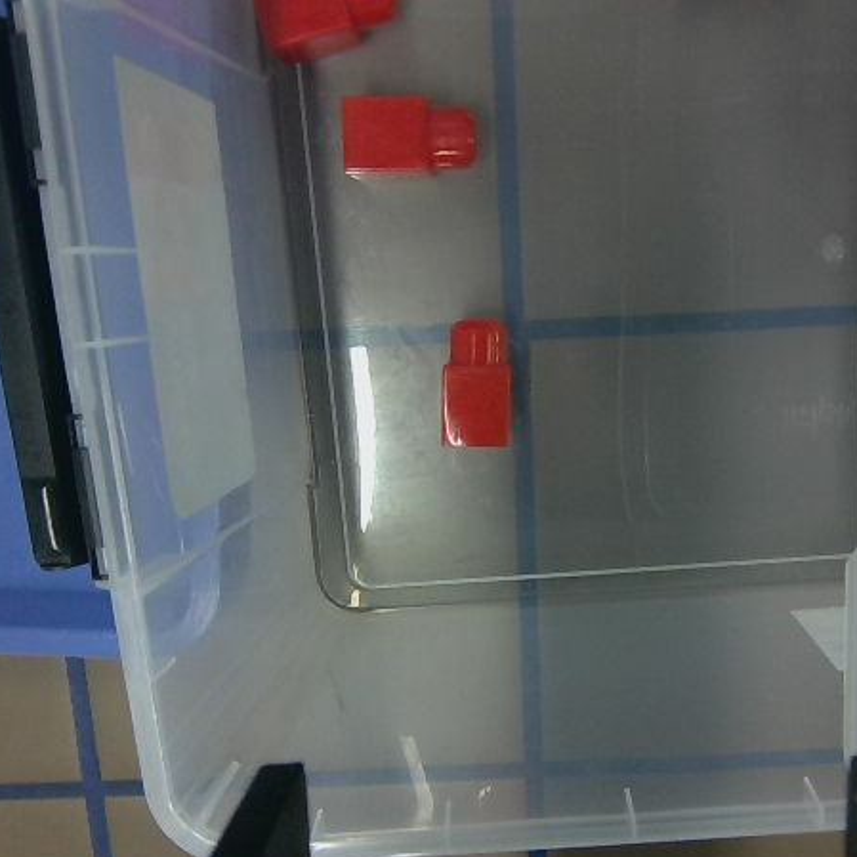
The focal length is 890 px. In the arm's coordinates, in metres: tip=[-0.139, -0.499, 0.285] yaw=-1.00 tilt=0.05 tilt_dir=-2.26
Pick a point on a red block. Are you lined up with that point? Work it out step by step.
Red block: pixel (480, 371)
Spot straight below the gripper: (523, 482)
Offset right in the picture ≈ -0.019 m
Offset up in the picture ≈ 0.059 m
Picture right, in the arm's axes = (cos(yaw), sin(yaw)) = (cos(-1.00), sin(-1.00)) = (0.540, -0.841)
Picture up, in the arm's axes = (-sin(yaw), cos(yaw)) = (0.841, 0.540)
Move = offset right × picture right + offset up × picture up = -0.019 × (0.540, -0.841) + 0.059 × (0.841, 0.540) = (0.039, 0.048) m
New position = tip + move = (-0.139, -0.499) + (0.039, 0.048) = (-0.100, -0.451) m
Length of the move = √(0.039² + 0.048²) = 0.062 m
Lined up (within 0.02 m)? 0.062 ≥ 0.02, so no
